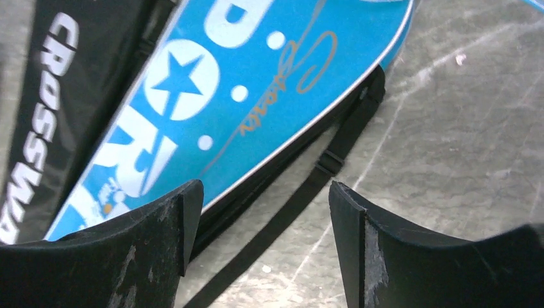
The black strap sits 13.3 cm from the gripper's fingertips.
